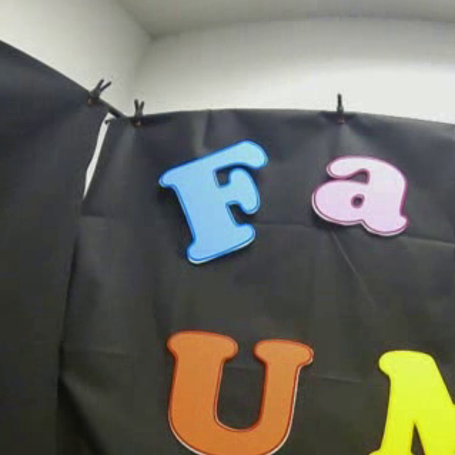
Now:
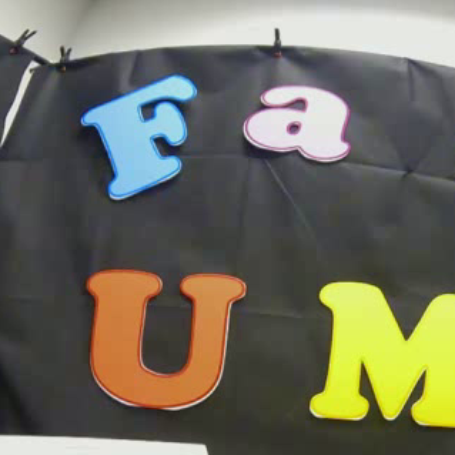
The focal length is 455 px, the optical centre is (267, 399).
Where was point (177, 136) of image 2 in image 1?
[251, 204]
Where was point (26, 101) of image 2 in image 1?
[104, 156]
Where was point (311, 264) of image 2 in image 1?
[372, 333]
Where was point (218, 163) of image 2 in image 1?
[288, 233]
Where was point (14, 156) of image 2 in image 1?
[96, 211]
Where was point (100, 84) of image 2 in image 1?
[175, 144]
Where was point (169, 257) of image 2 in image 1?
[243, 321]
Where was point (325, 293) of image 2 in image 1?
[384, 360]
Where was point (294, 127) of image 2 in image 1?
[358, 200]
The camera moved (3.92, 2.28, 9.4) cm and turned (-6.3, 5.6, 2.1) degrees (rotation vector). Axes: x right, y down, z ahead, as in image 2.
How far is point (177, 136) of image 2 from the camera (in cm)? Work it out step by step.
In image 1: (251, 204)
Lens distortion: too large to triangulate
Depth ~ 78.2 cm
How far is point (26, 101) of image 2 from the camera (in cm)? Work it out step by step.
In image 1: (104, 156)
Lens distortion: too large to triangulate
Depth ~ 74.5 cm
